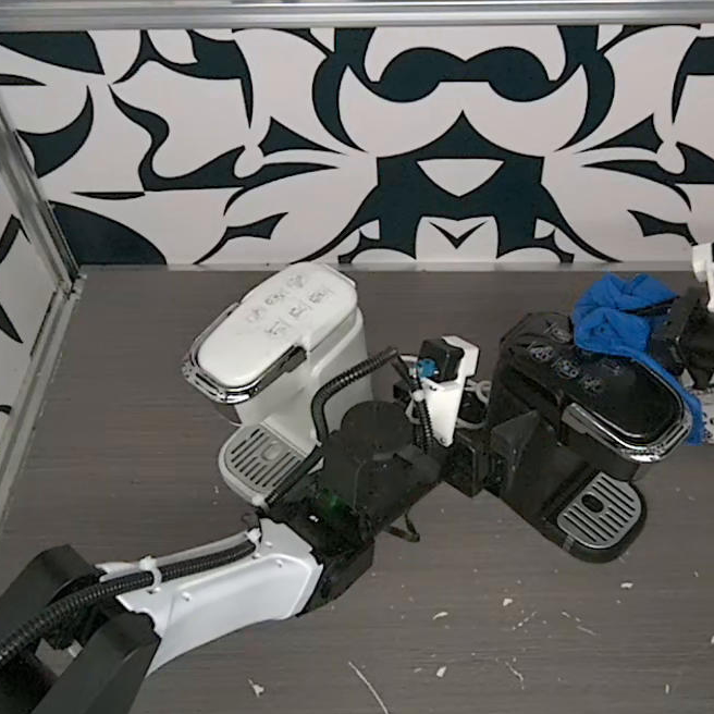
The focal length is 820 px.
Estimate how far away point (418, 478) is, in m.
0.714
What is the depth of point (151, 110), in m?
1.056
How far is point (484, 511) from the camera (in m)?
0.972
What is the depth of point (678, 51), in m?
1.007
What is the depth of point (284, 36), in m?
0.975
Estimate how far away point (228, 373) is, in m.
0.825
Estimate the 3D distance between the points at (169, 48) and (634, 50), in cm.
56.4
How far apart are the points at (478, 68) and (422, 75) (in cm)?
6.9
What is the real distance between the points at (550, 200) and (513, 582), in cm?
54.7
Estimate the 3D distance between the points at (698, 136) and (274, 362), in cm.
66.3
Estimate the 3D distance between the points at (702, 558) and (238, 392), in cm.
55.3
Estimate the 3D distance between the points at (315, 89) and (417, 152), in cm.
16.0
